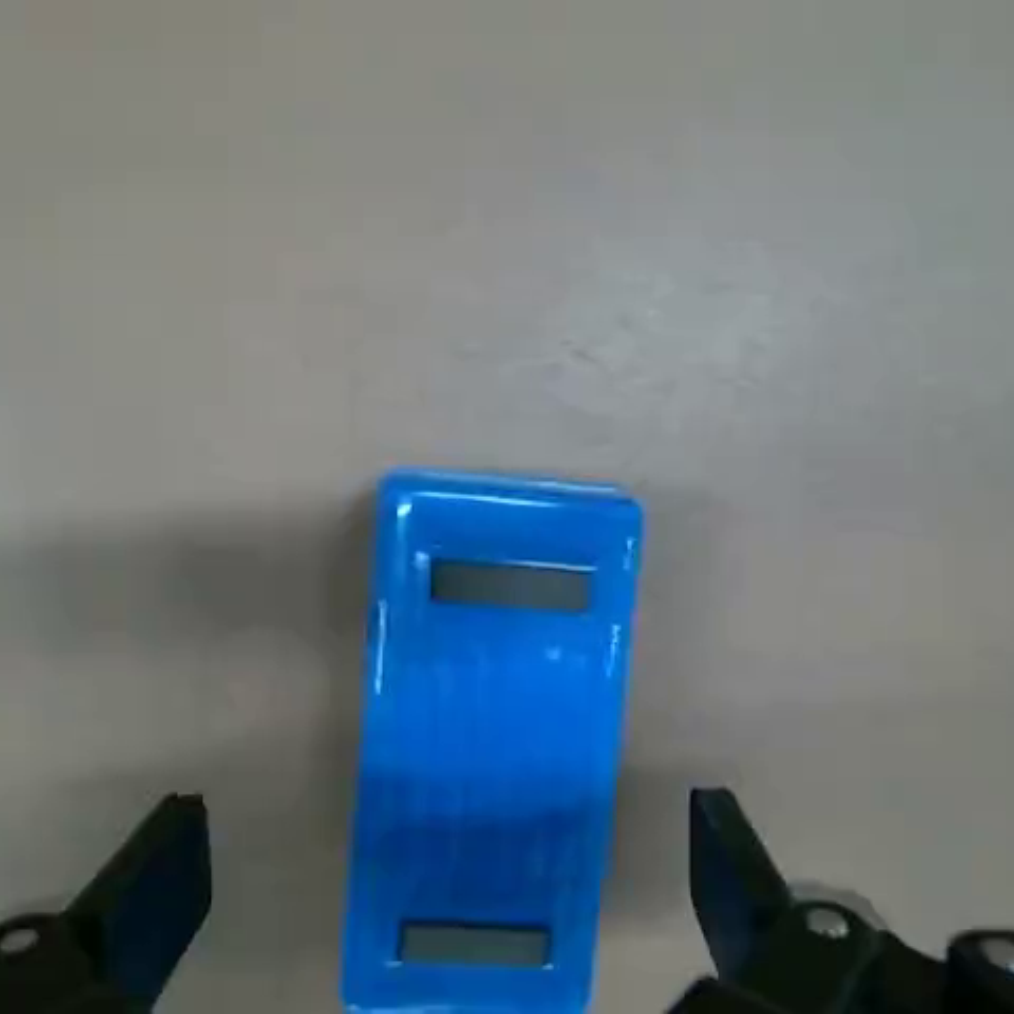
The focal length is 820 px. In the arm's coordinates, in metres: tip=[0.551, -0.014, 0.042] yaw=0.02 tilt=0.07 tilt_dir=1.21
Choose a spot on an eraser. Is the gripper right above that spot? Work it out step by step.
Eraser: pixel (499, 729)
Where the gripper would land: (456, 791)
Offset right in the picture ≈ 0.008 m
Offset up in the picture ≈ 0.012 m
Picture right, in the arm's axes = (cos(yaw), sin(yaw)) = (cos(0.02), sin(0.02)) = (1.000, 0.020)
Picture up, in the arm's axes = (-sin(yaw), cos(yaw)) = (-0.020, 1.000)
Move = offset right × picture right + offset up × picture up = 0.008 × (1.000, 0.020) + 0.012 × (-0.020, 1.000) = (0.008, 0.012) m
Target = tip + move = (0.551, -0.014) + (0.008, 0.012) = (0.559, -0.002) m
Length of the move = √(0.008² + 0.012²) = 0.014 m
Lined up (within 0.02 m)? 0.014 < 0.02, so yes
